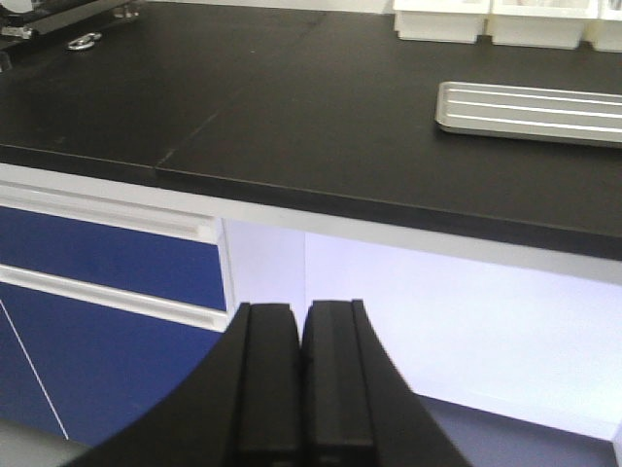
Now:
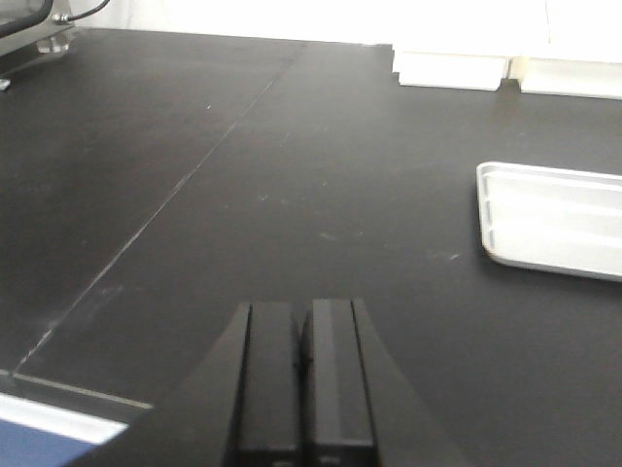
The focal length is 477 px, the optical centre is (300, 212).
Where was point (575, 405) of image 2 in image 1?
[473, 184]
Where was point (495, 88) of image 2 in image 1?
[472, 41]
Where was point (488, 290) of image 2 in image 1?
[435, 142]
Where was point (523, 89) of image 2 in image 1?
[494, 42]
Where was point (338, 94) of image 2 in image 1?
[350, 45]
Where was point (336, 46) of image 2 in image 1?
[352, 14]
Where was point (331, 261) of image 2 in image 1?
[337, 129]
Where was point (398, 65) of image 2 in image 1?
[398, 25]
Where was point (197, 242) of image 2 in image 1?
[250, 120]
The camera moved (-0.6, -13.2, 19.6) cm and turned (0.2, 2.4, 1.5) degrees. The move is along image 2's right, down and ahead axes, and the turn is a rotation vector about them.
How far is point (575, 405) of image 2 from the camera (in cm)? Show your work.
In image 1: (473, 184)
Lens distortion: small
Without the rotation = (473, 184) rotated by (-0.2, -2.4, -1.5) degrees = (450, 182)
Disparity in y = 182 - 405 = -223 px
Pixels from centre = 182 - 212 = -30 px
Depth = (focal length · move down - pixels from centre · move ahead) / disparity = (477 · (-13.2) - (-30) · 19.6) / (-223) = (-6296.4 - (-588)) / (-223) = -5708.4 / (-223) = 25.6 cm
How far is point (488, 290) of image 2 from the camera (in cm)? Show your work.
In image 1: (435, 142)
Lens distortion: small
Without the rotation = (435, 142) rotated by (-0.2, -2.4, -1.5) degrees = (412, 141)
Disparity in y = 141 - 290 = -149 px
Pixels from centre = 141 - 212 = -71 px
Depth = (focal length · move down - pixels from centre · move ahead) / disparity = (477 · (-13.2) - (-71) · 19.6) / (-149) = (-6296.4 - (-1391.6)) / (-149) = -4904.8 / (-149) = 32.9 cm
